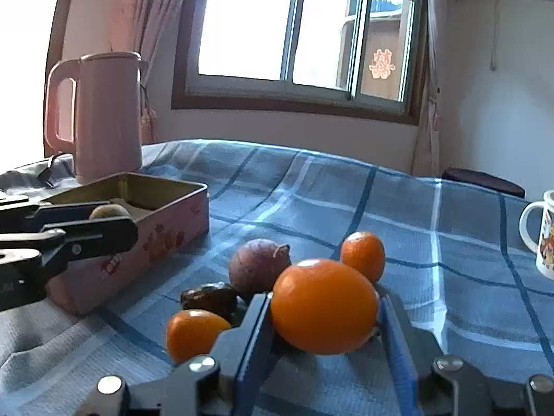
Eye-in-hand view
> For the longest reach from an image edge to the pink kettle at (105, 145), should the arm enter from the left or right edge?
right
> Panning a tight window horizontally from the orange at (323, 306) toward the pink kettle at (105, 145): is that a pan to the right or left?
left
